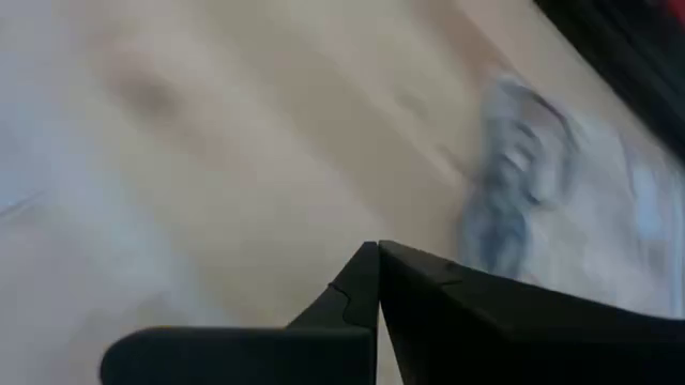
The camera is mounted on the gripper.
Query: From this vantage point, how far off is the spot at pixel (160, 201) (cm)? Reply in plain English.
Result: Somewhere near 14.3 cm.
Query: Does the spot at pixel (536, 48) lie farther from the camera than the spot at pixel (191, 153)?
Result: yes
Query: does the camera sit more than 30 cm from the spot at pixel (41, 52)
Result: no
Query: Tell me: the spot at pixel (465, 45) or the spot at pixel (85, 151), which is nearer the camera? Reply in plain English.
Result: I'd say the spot at pixel (85, 151).
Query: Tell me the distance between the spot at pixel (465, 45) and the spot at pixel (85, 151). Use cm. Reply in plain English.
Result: Roughly 20.1 cm.
